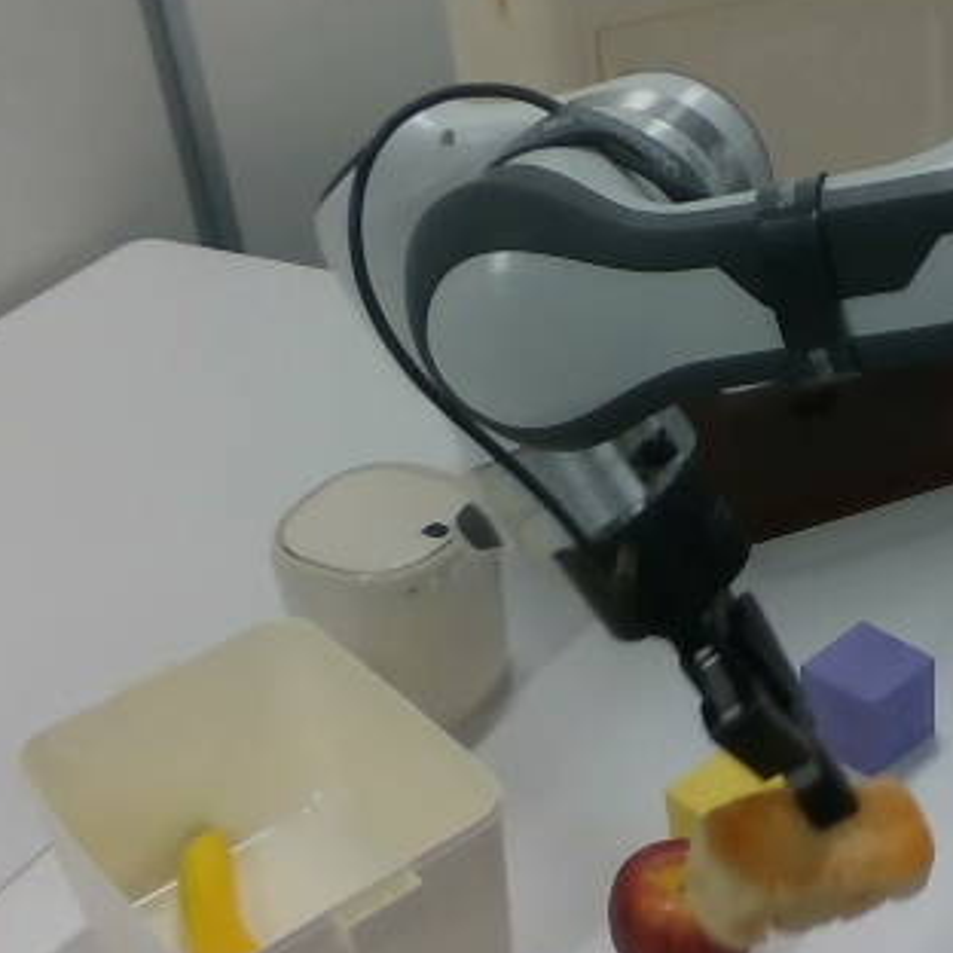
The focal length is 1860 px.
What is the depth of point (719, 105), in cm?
71.6
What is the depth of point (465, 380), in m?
0.639
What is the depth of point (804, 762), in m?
0.822
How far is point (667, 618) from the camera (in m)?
0.780
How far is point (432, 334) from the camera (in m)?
0.638
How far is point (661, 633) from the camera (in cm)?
78.4
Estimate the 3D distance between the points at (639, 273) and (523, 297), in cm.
4.0
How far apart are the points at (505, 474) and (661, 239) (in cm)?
18.7
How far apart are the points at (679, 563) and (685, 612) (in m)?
0.021
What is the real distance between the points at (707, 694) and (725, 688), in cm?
3.7
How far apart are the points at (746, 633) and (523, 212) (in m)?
0.254
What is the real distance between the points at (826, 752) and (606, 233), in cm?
31.6
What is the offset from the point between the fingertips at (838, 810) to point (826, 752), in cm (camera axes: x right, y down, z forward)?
-0.7, -2.8, -1.2
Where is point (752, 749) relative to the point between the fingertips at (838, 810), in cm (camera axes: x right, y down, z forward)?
-4.2, -3.7, -6.2
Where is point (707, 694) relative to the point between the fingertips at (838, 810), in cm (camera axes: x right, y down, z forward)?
-6.0, -5.7, -3.6
